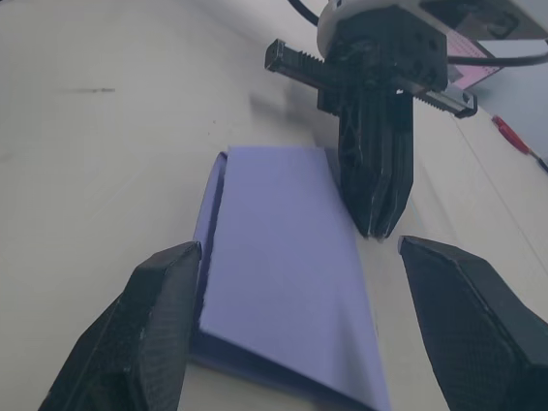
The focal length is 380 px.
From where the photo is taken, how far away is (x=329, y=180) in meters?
0.191

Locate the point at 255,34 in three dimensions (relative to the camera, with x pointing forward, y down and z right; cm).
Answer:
(25.9, -11.7, -1.3)

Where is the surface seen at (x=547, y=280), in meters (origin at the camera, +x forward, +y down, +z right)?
(0.304, 0.061, 0.222)

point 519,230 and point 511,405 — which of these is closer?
point 511,405

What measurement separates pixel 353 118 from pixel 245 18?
0.133 metres

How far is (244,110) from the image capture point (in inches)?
7.58

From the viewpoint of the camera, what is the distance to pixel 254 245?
0.414 ft

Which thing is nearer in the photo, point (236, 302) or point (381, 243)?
point (236, 302)

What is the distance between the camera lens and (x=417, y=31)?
177 millimetres

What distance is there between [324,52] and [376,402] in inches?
6.46

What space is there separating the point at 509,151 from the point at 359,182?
1.530 ft

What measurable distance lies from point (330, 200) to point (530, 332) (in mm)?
122

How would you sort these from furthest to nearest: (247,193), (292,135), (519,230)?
(519,230) → (292,135) → (247,193)

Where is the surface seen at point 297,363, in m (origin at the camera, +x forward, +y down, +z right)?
(0.107, 0.045, 0.007)

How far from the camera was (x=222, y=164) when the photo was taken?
154mm

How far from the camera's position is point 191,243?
0.340 feet

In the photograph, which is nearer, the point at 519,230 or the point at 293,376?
the point at 293,376

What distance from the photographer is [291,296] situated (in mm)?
122

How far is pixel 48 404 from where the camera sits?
0.180ft

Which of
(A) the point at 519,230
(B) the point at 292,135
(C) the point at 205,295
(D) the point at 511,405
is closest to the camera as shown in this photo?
(D) the point at 511,405

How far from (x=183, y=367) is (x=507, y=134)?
0.636m

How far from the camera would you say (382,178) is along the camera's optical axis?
0.178 metres
